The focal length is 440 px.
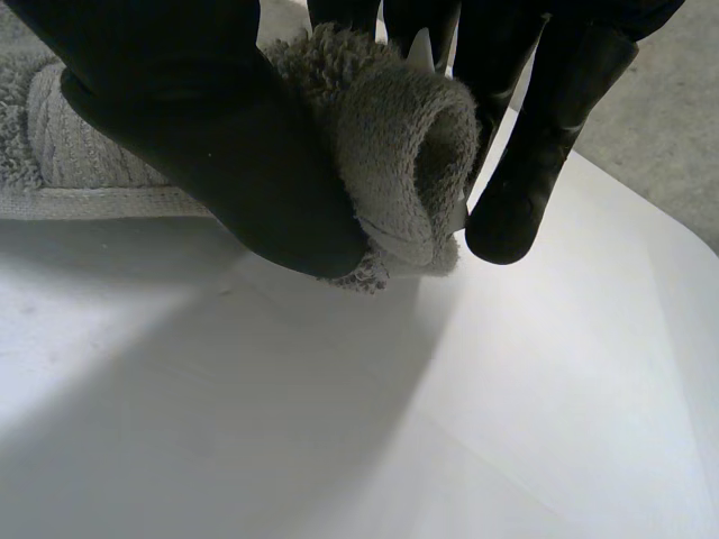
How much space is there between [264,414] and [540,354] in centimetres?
14.3

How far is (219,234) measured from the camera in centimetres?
17.6

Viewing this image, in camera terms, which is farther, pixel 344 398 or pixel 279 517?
pixel 344 398

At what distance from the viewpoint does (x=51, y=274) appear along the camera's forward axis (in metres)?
0.132

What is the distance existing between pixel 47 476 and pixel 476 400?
5.47 inches

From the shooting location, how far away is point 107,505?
0.330 ft

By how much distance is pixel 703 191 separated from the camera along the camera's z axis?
1.803 feet

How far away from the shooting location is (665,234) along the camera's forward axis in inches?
19.36

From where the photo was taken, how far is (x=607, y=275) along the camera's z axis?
1.038 feet

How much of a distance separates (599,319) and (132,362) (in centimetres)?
25.2

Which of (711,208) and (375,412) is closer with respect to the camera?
(375,412)

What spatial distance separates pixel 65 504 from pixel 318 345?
0.274 ft

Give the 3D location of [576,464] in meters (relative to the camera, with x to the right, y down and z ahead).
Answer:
(0.088, 0.079, 0.174)

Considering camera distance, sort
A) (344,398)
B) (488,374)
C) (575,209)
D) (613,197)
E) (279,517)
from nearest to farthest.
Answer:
1. (279,517)
2. (344,398)
3. (488,374)
4. (575,209)
5. (613,197)

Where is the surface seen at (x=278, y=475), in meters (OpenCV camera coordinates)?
(-0.021, 0.058, 0.121)

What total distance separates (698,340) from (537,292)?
0.164 m

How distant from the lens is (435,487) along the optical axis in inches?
5.51

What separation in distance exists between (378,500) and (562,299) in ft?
0.595

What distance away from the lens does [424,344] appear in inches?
7.19

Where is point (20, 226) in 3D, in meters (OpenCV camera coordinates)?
(-0.106, -0.013, 0.139)

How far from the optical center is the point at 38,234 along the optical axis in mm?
140

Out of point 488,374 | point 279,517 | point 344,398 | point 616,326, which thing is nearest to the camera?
point 279,517

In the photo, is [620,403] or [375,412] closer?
[375,412]
